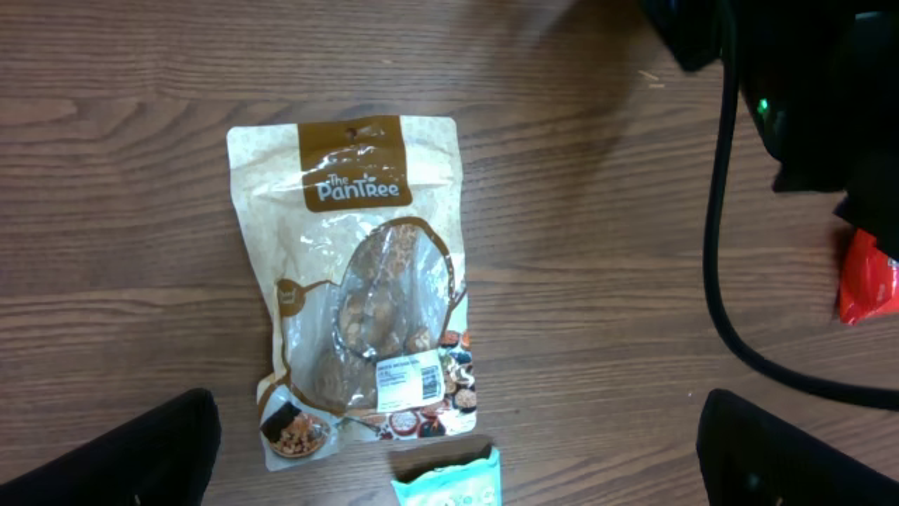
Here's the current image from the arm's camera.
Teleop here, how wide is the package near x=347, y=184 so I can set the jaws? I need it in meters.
Roughly 0.13 meters
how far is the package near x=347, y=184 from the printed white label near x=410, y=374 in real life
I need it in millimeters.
Roughly 135 millimeters
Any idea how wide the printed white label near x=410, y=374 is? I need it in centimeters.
Roughly 5 centimeters
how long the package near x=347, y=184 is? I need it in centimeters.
Roughly 22 centimeters
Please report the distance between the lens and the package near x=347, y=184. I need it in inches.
Roughly 12 inches
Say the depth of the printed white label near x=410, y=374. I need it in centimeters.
Roughly 31 centimeters
